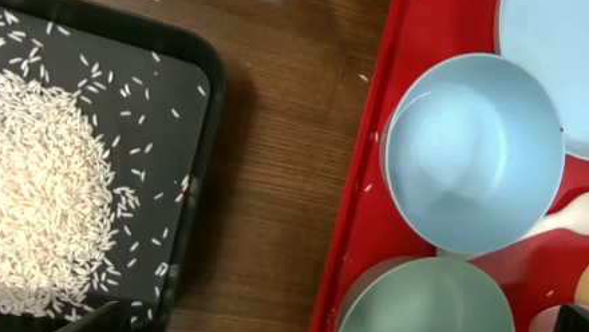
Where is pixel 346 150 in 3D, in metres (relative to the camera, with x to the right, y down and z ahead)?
(0.035, -0.010, 0.286)

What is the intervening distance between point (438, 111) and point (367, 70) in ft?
0.181

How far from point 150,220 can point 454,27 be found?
23.3 centimetres

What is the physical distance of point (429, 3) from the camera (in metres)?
0.285

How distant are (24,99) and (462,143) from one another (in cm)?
26.5

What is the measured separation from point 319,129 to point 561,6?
19.9cm

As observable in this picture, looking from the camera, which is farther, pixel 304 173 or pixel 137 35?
pixel 304 173

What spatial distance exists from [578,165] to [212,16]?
0.283m

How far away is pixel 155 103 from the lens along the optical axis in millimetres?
265

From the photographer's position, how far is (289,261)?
28.6 centimetres

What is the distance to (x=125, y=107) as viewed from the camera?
0.263 m

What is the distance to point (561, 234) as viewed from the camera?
0.311 meters

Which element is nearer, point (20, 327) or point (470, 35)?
point (20, 327)

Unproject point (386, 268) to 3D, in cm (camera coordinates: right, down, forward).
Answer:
(5.8, 6.4, 26.8)

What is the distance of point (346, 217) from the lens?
288mm

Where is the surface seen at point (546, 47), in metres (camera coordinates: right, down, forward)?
(0.182, -0.086, 0.294)

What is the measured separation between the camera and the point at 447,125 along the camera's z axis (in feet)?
0.940

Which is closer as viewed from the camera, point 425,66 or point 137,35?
point 137,35

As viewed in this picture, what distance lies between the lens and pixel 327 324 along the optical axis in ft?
0.956

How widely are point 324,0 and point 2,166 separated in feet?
0.681

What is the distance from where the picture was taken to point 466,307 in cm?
28.3
